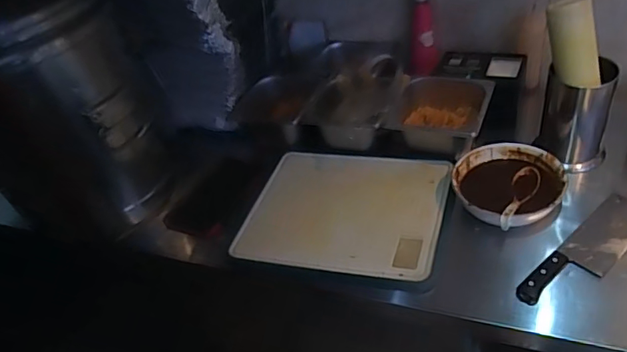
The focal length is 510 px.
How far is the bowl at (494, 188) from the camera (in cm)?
84.9
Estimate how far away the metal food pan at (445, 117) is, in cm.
97.6
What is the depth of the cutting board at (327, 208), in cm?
90.7
